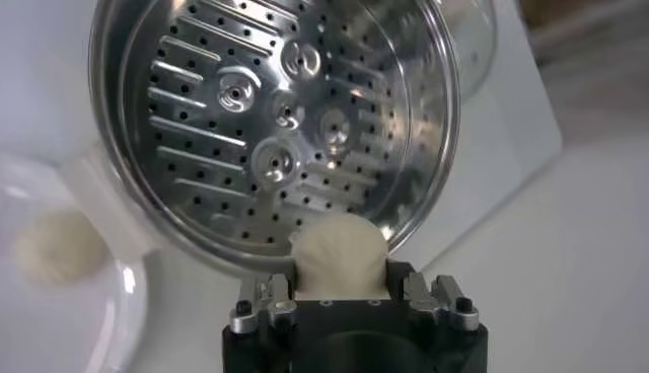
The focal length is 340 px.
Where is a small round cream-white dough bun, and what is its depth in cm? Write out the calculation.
Position in the image: (59, 246)
Endpoints: (35, 220), (80, 279)
Apparent span = √((80 − 35)² + (279 − 220)²) = 74 px
Real span ≈ 8.0 cm
Distance = focal length × real span ÷ apparent span = 340 × 8.0 ÷ 74 = 36.8 cm
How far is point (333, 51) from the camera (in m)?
0.347
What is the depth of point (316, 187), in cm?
34.7
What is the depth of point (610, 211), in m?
0.488
